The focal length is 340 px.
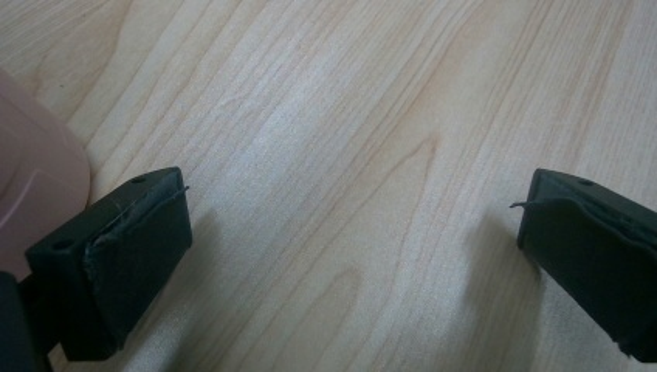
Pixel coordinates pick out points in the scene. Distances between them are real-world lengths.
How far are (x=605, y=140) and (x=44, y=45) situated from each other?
0.20m

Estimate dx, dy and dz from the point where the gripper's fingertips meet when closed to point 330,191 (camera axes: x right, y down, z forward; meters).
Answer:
(-0.009, 0.000, -0.010)

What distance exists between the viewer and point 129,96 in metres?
0.11

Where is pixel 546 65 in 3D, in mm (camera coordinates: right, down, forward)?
(79, -44, 121)

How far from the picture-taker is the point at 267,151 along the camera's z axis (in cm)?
10.6

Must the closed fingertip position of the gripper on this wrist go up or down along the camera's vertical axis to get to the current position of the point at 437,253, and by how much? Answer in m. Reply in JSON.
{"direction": "down", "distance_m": 0.017}

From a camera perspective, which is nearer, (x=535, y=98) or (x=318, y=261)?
(x=318, y=261)

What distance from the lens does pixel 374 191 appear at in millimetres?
102

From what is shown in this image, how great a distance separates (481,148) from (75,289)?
108mm

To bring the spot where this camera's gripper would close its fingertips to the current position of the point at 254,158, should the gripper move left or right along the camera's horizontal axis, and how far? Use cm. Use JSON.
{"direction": "left", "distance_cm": 3.3}

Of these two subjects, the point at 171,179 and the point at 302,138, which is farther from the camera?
the point at 302,138

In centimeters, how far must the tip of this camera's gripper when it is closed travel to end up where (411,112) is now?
3.2

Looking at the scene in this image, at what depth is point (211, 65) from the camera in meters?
0.12

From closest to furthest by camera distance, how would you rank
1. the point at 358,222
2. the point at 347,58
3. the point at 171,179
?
the point at 171,179, the point at 358,222, the point at 347,58

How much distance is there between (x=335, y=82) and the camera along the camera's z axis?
117mm

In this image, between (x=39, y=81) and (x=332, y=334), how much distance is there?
0.426 ft

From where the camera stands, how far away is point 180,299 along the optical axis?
89mm

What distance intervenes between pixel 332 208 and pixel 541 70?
92 millimetres

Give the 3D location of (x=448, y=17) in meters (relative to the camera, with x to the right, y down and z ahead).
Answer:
(0.046, -0.065, 0.129)

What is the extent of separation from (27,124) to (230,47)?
6.8cm

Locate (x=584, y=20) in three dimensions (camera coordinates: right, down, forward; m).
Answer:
(0.099, -0.064, 0.130)

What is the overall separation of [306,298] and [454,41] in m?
0.10

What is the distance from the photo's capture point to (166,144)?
0.351 ft

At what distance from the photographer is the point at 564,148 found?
10.8 cm

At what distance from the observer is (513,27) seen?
0.13 metres

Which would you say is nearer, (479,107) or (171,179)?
(171,179)

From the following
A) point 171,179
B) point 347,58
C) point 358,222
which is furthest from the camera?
point 347,58
